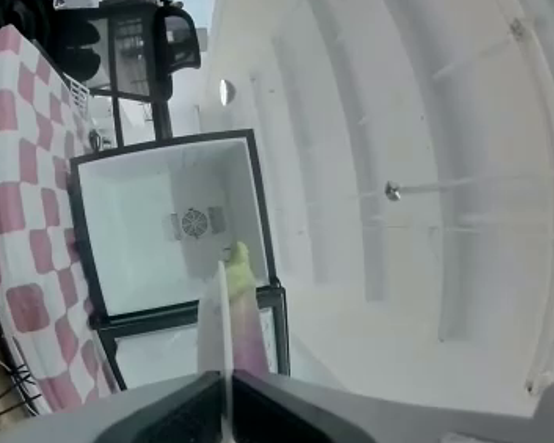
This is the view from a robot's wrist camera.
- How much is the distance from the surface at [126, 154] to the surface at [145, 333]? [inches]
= 17.2
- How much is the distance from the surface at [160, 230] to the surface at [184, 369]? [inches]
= 17.5
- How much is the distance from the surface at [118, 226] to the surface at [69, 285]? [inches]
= 12.3
